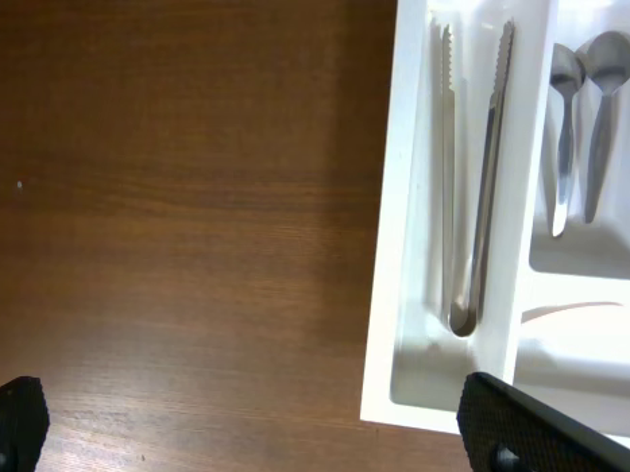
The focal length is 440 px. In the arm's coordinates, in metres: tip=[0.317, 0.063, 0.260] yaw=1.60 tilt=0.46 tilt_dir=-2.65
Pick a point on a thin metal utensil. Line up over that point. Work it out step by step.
Thin metal utensil: at (463, 318)
Spot straight below the gripper: (325, 271)
Gap right in the image ≈ 0.106 m
Gap up in the image ≈ -0.033 m
Image right, in the arm's axes = (cos(yaw), sin(yaw)) = (cos(1.60), sin(1.60)) = (-0.029, 1.000)
Image up, in the arm's axes = (-sin(yaw), cos(yaw)) = (-1.000, -0.029)
Move = gap right * image right + gap up * image up = 0.106 * (-0.029, 1.000) + (-0.033) * (-1.000, -0.029) = (0.030, 0.107) m
New position = tip + move = (0.317, 0.063) + (0.030, 0.107) = (0.347, 0.170) m
Distance to move = sqrt(0.030^2 + 0.107^2) = 0.111 m
Lined up to begin with (within 0.02 m)? 0.111 >= 0.02, so no
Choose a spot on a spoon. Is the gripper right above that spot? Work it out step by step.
Spoon: at (568, 69)
Spot straight below the gripper: (325, 271)
Gap right in the image ≈ 0.168 m
Gap up in the image ≈ 0.148 m
Image right, in the arm's axes = (cos(yaw), sin(yaw)) = (cos(1.60), sin(1.60)) = (-0.029, 1.000)
Image up, in the arm's axes = (-sin(yaw), cos(yaw)) = (-1.000, -0.029)
Move = gap right * image right + gap up * image up = 0.168 * (-0.029, 1.000) + 0.148 * (-1.000, -0.029) = (-0.153, 0.164) m
New position = tip + move = (0.317, 0.063) + (-0.153, 0.164) = (0.164, 0.227) m
Distance to move = sqrt((-0.153)^2 + 0.164^2) = 0.224 m
Lined up (within 0.02 m)? 0.224 >= 0.02, so no
